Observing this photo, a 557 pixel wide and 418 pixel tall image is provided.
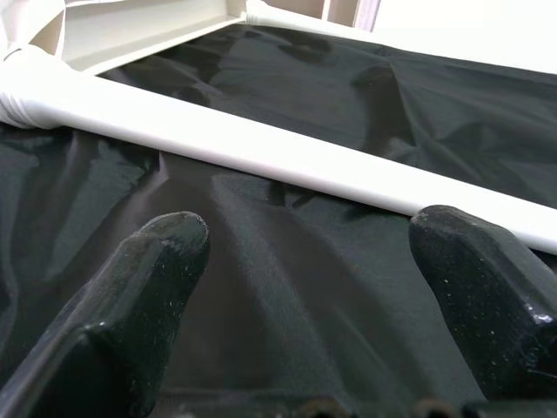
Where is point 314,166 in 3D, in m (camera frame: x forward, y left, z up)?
(0.203, -0.019, 0.024)

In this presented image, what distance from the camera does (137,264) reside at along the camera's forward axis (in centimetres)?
6.8

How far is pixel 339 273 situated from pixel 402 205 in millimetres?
57

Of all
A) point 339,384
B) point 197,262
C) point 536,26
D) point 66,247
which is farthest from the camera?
point 536,26

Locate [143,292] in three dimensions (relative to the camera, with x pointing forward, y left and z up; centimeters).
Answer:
(6.4, 2.5, -1.5)

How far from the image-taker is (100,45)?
331 mm

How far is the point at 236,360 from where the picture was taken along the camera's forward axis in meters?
0.143

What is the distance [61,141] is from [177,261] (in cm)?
20.4

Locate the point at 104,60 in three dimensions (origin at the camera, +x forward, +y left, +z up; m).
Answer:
(0.324, 0.163, 0.137)

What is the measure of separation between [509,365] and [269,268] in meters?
0.127

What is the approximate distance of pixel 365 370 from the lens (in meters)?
0.144

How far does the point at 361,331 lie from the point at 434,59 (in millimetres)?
490

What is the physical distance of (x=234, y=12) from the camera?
0.578 metres

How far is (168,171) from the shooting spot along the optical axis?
8.68 inches

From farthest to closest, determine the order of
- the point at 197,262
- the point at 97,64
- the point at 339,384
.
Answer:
the point at 97,64, the point at 339,384, the point at 197,262

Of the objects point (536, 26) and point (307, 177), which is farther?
point (536, 26)

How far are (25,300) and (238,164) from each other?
0.123 metres

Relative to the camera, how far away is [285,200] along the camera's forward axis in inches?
8.63

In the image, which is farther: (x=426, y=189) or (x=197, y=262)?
(x=426, y=189)

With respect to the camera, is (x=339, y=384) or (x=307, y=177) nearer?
(x=339, y=384)

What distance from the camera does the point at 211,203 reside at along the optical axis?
20.9 centimetres

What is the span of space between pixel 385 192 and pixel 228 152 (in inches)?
3.66

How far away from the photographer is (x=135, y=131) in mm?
208
